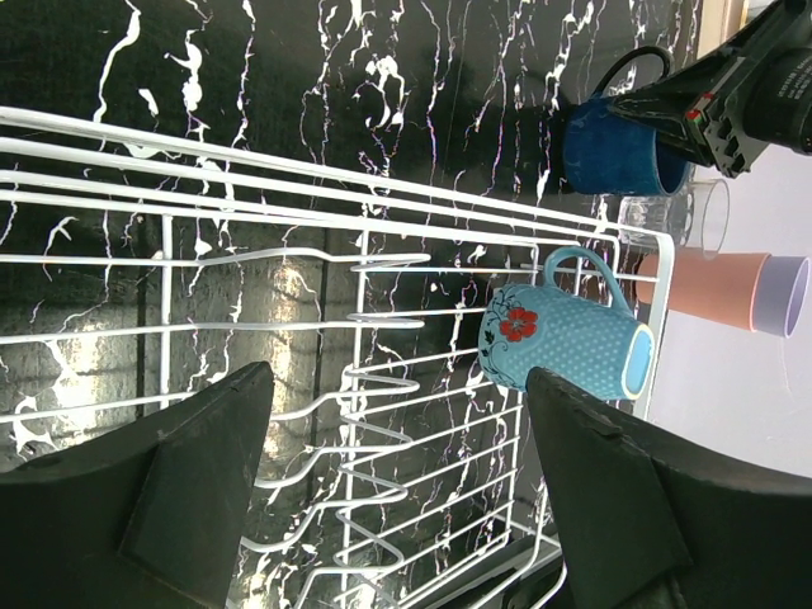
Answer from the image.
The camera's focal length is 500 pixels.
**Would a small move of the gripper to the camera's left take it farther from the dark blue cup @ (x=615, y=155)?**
yes

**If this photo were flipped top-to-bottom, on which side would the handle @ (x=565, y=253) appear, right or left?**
right

